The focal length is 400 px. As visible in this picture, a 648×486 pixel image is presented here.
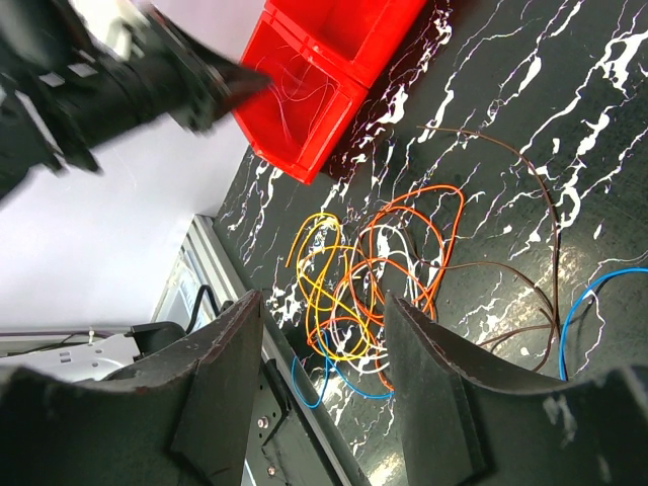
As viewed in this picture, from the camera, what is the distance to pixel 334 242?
0.44m

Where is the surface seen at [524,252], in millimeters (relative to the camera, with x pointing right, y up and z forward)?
(145, -4, 290)

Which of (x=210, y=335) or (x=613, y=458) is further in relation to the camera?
(x=210, y=335)

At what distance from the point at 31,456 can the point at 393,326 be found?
0.10 m

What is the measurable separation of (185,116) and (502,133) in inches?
11.22

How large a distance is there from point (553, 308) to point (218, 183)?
0.58 m

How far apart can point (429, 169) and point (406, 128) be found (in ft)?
0.18

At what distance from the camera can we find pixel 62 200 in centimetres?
59.0

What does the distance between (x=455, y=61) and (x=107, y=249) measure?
2.005 ft

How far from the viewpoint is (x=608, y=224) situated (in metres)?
0.25

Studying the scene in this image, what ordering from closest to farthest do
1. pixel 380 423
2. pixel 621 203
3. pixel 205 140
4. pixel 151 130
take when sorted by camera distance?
pixel 621 203 → pixel 380 423 → pixel 151 130 → pixel 205 140

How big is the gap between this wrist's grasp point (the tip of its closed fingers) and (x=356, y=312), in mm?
256

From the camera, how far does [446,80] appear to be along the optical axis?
35.9cm

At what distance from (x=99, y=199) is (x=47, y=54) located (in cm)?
38.6

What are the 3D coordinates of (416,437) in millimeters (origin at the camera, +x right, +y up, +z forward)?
(22, -47, 98)

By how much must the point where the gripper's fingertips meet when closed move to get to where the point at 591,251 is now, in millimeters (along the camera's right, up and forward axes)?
(175, 17, 109)

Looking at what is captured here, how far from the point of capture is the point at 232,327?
0.10 meters

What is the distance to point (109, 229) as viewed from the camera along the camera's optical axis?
2.147 feet

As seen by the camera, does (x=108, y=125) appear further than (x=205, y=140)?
No

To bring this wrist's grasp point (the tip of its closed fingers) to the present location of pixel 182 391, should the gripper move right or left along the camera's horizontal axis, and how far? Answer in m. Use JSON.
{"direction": "left", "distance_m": 0.023}

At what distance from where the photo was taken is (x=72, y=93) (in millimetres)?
290

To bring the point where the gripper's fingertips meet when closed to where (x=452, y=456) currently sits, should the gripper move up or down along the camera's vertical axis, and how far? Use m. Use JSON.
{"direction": "down", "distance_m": 0.018}

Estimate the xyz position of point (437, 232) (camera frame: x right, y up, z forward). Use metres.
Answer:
(0.095, 0.013, 0.344)

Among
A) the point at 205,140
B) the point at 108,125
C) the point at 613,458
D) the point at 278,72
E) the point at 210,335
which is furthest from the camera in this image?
the point at 205,140

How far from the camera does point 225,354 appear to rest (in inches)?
3.65

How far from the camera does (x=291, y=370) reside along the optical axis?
0.47m

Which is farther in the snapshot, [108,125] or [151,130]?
[151,130]
